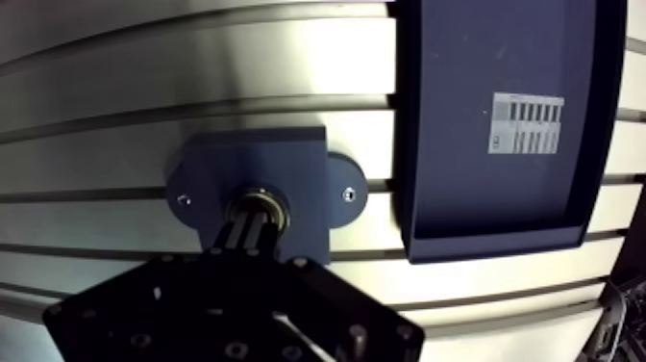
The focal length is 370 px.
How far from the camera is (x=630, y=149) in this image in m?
0.198

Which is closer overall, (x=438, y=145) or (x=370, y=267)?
(x=438, y=145)

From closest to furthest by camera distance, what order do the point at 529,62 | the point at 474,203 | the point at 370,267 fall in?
the point at 529,62 < the point at 474,203 < the point at 370,267

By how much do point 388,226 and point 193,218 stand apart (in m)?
0.119

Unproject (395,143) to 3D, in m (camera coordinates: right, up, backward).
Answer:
(0.043, 0.026, -0.202)

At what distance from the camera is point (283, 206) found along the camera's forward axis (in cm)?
18.5

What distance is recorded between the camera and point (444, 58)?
175mm

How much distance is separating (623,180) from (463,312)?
168mm

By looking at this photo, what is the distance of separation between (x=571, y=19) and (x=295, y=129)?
6.86 inches

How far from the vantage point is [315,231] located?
199 millimetres

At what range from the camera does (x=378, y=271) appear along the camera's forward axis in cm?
24.2

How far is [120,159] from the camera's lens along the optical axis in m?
0.207

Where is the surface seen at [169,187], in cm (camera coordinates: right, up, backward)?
(-8.8, 0.2, -20.6)

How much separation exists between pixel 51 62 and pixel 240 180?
0.150 metres

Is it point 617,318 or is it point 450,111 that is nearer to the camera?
point 450,111

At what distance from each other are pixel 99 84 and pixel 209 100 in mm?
73

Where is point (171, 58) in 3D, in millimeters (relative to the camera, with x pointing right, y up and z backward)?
(-80, 72, -180)

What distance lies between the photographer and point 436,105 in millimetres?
186

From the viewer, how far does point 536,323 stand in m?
0.260

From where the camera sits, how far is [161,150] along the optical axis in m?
0.205

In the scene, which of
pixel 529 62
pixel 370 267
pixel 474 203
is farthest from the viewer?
pixel 370 267

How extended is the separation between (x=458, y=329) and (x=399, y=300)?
63 mm

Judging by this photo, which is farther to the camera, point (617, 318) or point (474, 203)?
point (617, 318)
